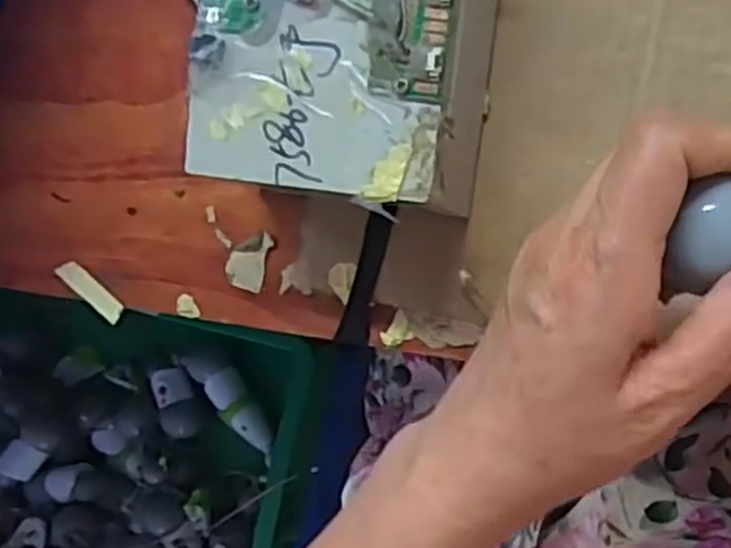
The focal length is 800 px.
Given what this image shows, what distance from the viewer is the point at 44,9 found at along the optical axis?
40.8cm

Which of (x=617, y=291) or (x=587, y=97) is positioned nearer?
(x=617, y=291)

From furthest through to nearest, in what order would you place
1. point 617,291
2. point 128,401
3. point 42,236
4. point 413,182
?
1. point 128,401
2. point 42,236
3. point 413,182
4. point 617,291

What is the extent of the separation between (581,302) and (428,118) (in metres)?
0.100

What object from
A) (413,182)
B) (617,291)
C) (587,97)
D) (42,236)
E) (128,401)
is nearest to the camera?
(617,291)

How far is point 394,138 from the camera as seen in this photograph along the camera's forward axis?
0.927ft

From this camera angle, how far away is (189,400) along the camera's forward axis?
0.739 metres

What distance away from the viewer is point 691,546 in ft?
1.018

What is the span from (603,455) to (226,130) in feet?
0.584

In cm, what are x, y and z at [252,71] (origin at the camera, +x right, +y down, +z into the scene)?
(-3.8, -7.1, 30.3)

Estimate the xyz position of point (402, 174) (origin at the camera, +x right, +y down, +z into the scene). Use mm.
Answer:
(14, -34, 280)

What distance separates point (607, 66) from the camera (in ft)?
1.013

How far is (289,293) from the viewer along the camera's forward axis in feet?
1.166

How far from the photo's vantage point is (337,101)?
0.957 ft

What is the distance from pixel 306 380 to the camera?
2.078 feet

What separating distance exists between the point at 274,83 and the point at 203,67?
0.027m

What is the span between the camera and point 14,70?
1.342 ft

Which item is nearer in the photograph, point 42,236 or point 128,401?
point 42,236

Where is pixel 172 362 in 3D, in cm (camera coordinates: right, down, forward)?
(-16.1, 7.8, 73.7)

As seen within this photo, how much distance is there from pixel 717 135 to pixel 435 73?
0.339ft

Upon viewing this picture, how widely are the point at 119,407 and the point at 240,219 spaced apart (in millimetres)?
441

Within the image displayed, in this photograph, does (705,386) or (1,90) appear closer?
(705,386)

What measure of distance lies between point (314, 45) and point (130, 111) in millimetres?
124
